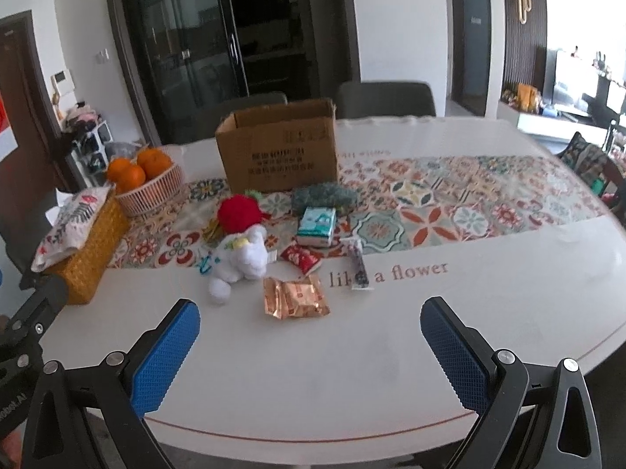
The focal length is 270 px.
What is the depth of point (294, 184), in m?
0.554
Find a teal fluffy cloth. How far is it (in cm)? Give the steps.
Location: (325, 196)
Opposite edges: (291, 202), (357, 196)
Apparent size = √((357 − 291)² + (202 − 196)²) = 66 px
Real size ≈ 12.1 cm
Depth = focal length × real size ÷ apparent size = 270 × 12.1 ÷ 66 = 49.5 cm
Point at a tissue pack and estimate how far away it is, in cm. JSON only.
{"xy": [316, 225], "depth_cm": 43.7}
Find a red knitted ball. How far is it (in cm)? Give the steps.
Location: (240, 214)
Opposite edges: (218, 223), (258, 204)
Apparent size = √((258 − 218)² + (223 − 204)²) = 44 px
Real size ≈ 7.7 cm
Depth = focal length × real size ÷ apparent size = 270 × 7.7 ÷ 44 = 47.2 cm
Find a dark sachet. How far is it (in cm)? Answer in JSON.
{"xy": [358, 266], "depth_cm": 37.7}
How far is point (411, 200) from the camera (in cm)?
50.0
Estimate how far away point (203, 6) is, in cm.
120.1
